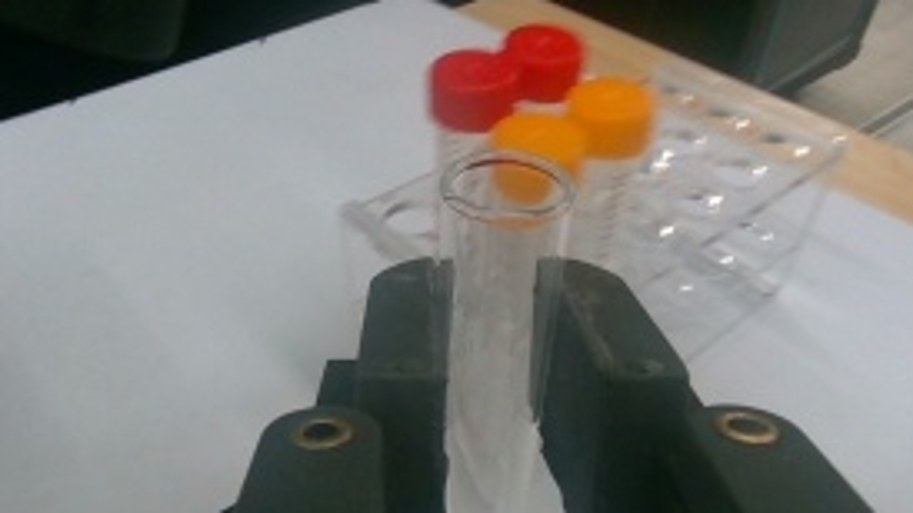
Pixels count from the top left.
**Question:** Before I do anything, I need to know how wide the red cap at <471, 71> is. Round it. Answer in a sentence.
**Answer:** That'd be about 0.02 m.

**Question:** Edge to edge, how wide is the orange cap at <608, 101>? Round it. Tell me briefly.
**Answer:** Best guess: 0.02 m.

**Question:** How far would I have to move to get from the orange cap at <608, 101> to the red cap at <471, 71> in a straight line? Round it. Tell me briefly.
**Answer:** 0.03 m

